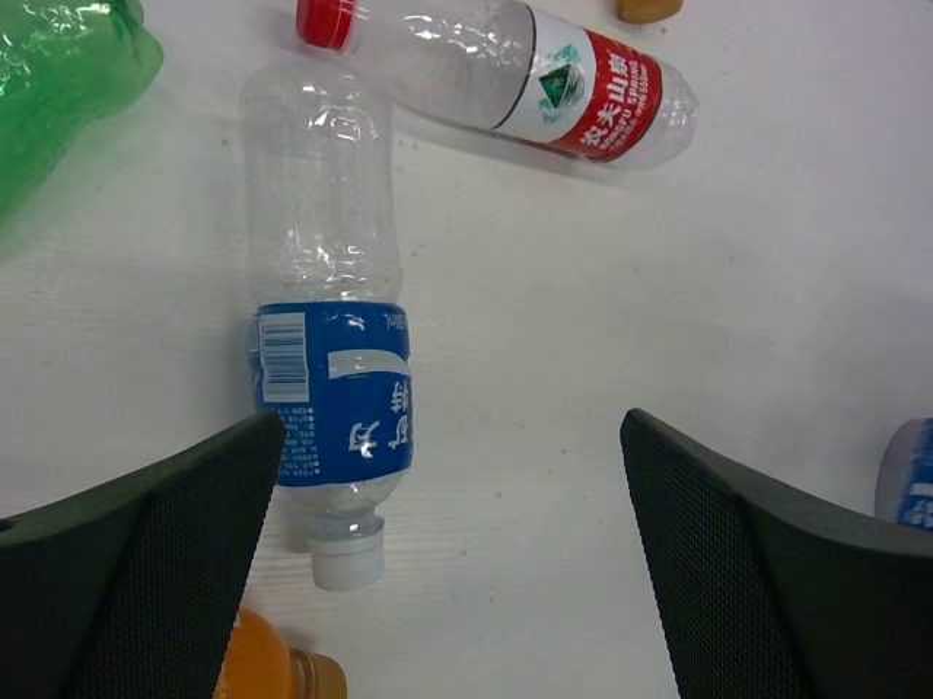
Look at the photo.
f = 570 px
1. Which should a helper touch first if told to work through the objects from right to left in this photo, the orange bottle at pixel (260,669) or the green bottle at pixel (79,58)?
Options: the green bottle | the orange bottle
the orange bottle
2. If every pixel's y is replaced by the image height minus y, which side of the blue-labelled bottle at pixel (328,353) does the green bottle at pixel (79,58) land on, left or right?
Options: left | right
left
